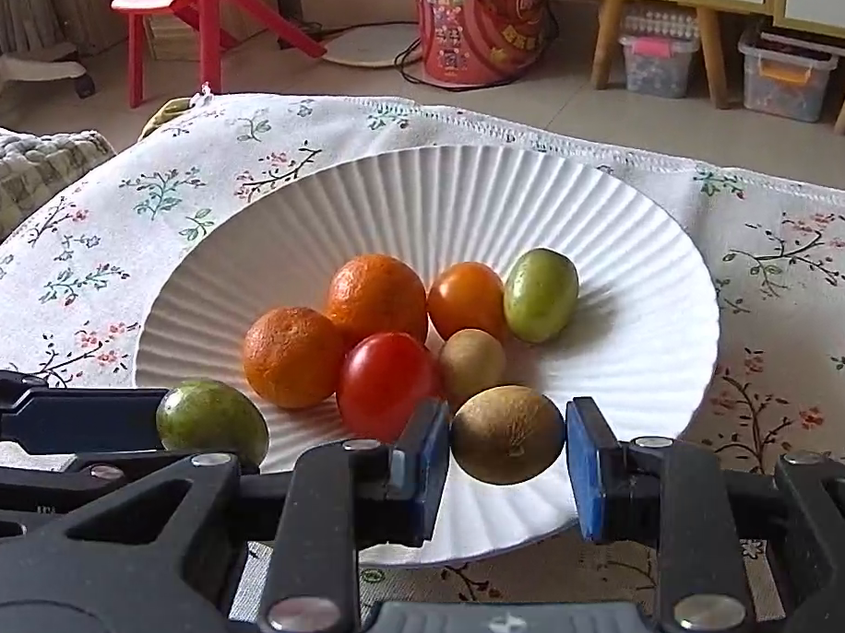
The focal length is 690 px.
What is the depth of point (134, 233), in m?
0.34
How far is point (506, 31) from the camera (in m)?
1.20
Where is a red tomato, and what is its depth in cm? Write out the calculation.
Location: (387, 387)
Edges: (345, 425), (419, 341)
Size in the image = √((419 - 345)² + (425 - 341)²) = 112 px
Physical size ≈ 3.7 cm
Distance from the camera = focal length × physical size / size in the image = 690 × 3.7 / 112 = 22.8 cm
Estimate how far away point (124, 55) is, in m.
1.60
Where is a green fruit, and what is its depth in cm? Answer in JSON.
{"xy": [538, 291], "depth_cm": 24.3}
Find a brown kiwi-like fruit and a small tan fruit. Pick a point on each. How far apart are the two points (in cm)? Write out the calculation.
Brown kiwi-like fruit: pixel (508, 432), depth ≈ 12.6 cm
Small tan fruit: pixel (471, 361), depth ≈ 22.7 cm
Difference across the image ≈ 1.2 cm
Depth difference = 22.7 - 12.6 = 10.1 cm
Straight-line distance = √(difference across the image² + depth difference²) = √(1.2² + 10.1²) = 10.2 cm
